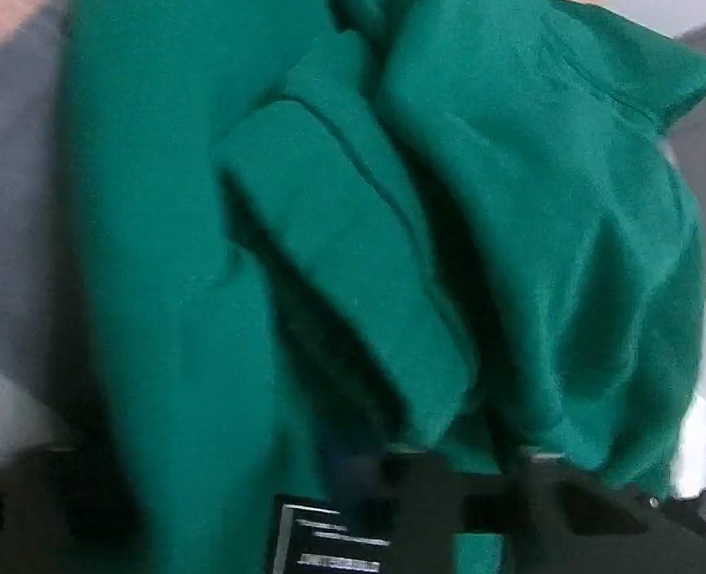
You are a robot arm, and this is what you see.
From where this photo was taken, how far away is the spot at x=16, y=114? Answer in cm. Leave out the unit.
13.9
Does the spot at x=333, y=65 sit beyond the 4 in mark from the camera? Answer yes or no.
yes
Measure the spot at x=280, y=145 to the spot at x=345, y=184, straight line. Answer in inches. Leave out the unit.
1.0
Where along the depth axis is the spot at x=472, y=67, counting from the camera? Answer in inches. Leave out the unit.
9.8
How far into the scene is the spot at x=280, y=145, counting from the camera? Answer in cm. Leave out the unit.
18.4
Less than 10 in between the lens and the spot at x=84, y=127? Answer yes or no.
yes
